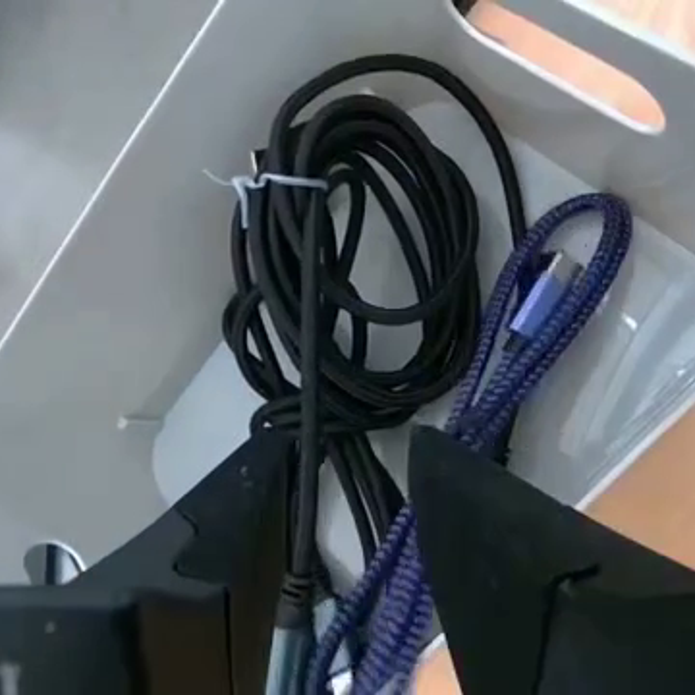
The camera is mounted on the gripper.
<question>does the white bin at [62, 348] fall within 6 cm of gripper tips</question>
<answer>no</answer>
